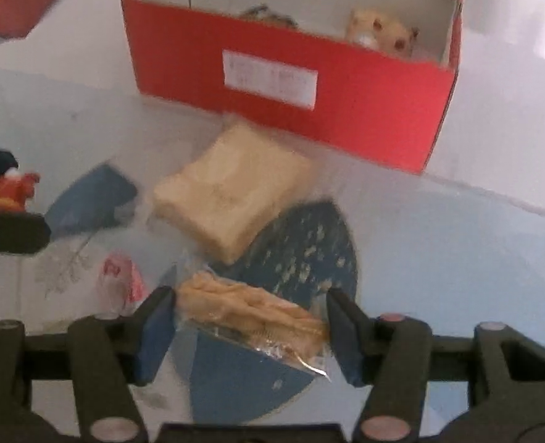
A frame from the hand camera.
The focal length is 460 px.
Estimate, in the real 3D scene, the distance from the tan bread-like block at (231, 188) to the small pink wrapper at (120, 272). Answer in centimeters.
9.7 cm or so.
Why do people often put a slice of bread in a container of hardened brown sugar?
The sugar takes up moisture from the bread and becomes soft again.
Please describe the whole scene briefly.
A black gripper holds a clear-wrapped, orange-tan item above a pale surface with dark blue-grey patterns. A tan block and a small pink item lie nearby, and an open red box with a white label stands at the back. Part of a dark object with something orange-red is visible at the left edge.
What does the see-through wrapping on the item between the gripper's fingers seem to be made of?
Clear plastic
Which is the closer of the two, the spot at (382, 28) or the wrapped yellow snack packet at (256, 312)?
The wrapped yellow snack packet is in front.
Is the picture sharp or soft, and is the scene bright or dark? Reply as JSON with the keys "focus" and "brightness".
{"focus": "soft", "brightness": "bright"}
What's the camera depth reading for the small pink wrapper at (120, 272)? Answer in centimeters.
Estimated at 27.7 cm.
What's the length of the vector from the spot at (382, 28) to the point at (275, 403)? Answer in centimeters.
roughly 36.9 cm
